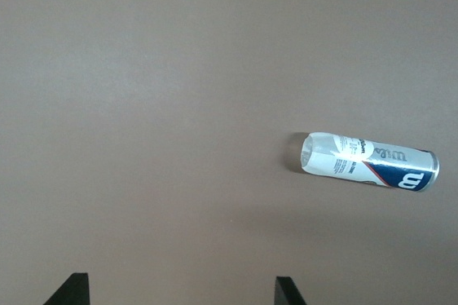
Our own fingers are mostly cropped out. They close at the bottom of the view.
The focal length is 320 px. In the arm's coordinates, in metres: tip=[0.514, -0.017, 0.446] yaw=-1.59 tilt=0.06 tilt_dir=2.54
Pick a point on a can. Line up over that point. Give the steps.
Can: at (328, 154)
Spot straight below the gripper: (204, 175)
Error right in the image ≈ 0.211 m
Error up in the image ≈ 0.042 m
Image right, in the arm's axes = (cos(yaw), sin(yaw)) = (cos(-1.59), sin(-1.59)) = (-0.019, -1.000)
Image up, in the arm's axes = (-sin(yaw), cos(yaw)) = (1.000, -0.019)
Move = error right × image right + error up × image up = 0.211 × (-0.019, -1.000) + 0.042 × (1.000, -0.019) = (0.038, -0.212) m
Goal = tip + move = (0.514, -0.017) + (0.038, -0.212) = (0.552, -0.229) m
Length of the move = √(0.038² + (-0.212)²) = 0.215 m
Lined up before the move (within 0.02 m)? 0.215 ≥ 0.02, so no
